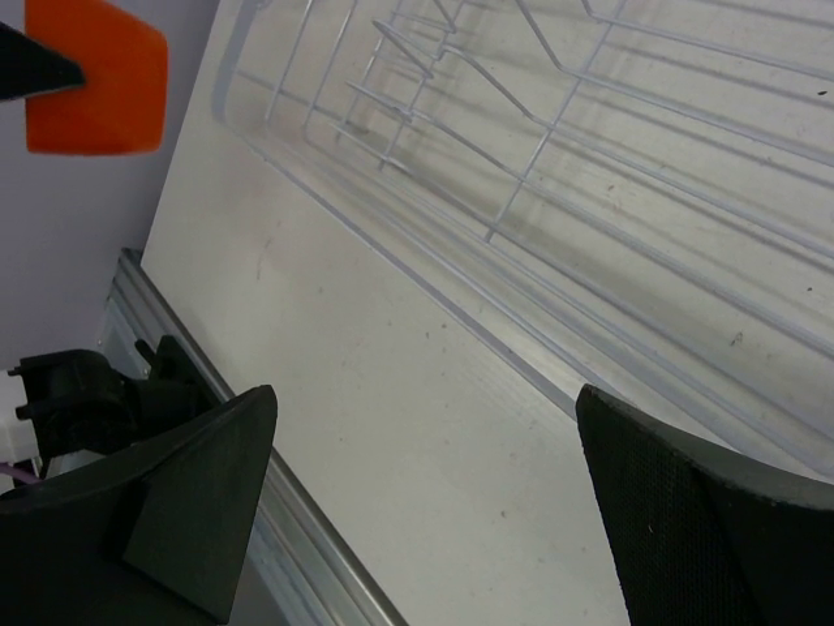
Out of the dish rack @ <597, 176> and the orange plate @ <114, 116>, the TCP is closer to the dish rack.
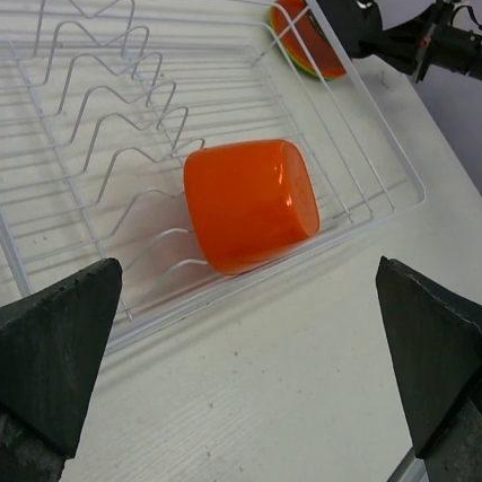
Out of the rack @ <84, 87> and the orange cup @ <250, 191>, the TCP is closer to the orange cup.
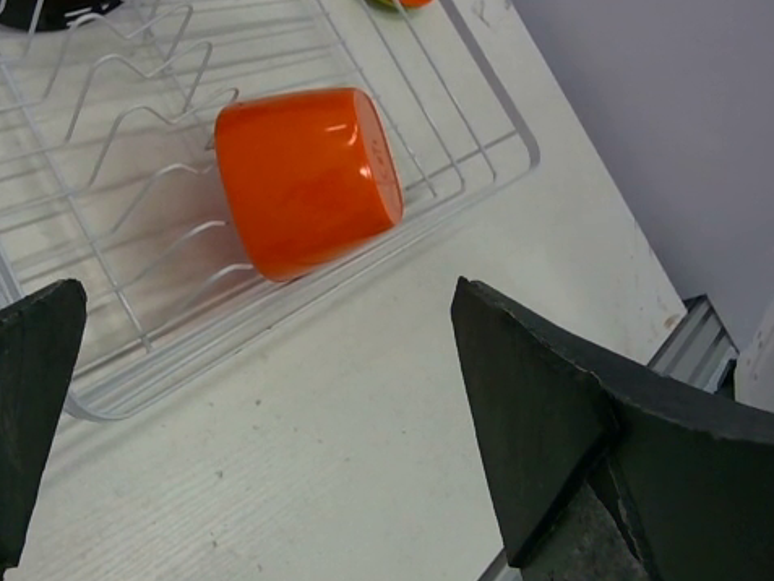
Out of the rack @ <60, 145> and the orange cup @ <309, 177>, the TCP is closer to the orange cup.
